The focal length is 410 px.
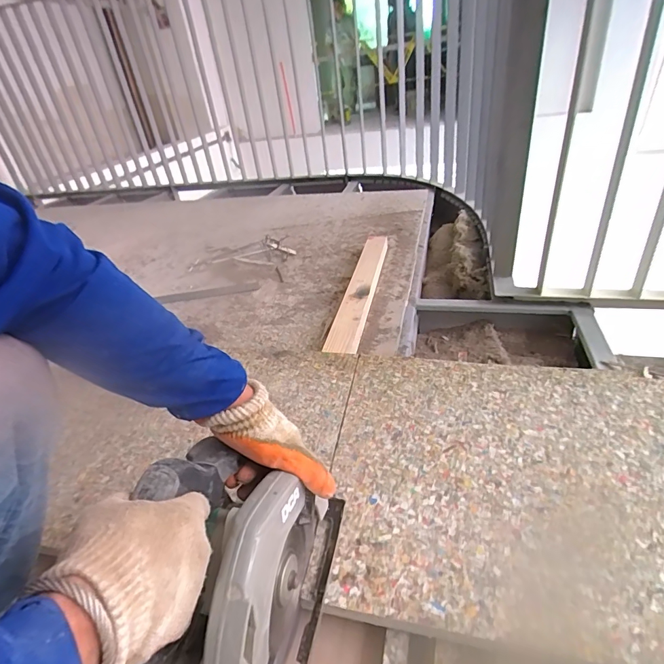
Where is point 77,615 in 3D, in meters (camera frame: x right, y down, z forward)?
(-0.140, 0.156, 0.224)

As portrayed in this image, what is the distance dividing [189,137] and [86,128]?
570 mm

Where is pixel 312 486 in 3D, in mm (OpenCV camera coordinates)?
(-19, 148, 391)

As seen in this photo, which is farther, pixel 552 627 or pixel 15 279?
pixel 552 627

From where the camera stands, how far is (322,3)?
7.389 ft

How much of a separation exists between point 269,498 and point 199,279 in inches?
38.71

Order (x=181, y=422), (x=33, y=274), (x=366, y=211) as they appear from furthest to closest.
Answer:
(x=366, y=211) → (x=181, y=422) → (x=33, y=274)

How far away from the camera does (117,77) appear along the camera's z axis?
82.85 inches

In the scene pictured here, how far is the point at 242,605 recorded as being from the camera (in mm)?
289

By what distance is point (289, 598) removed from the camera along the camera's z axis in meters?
0.393

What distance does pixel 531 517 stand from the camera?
490 millimetres

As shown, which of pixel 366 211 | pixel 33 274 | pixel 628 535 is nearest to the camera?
pixel 33 274

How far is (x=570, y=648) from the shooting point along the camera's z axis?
38.9cm

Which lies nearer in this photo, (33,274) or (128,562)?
(128,562)

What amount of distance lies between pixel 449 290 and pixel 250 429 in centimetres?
95.6

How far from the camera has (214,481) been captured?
38.4 cm

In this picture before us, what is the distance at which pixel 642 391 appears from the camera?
0.631 metres

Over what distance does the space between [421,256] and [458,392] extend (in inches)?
26.17

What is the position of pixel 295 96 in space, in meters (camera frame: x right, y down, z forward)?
(-0.219, -1.424, 2.461)

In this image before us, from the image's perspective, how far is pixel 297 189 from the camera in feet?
6.662

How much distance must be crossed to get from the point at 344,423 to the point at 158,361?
1.158ft

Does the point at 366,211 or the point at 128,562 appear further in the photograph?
the point at 366,211

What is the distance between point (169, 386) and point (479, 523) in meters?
0.387
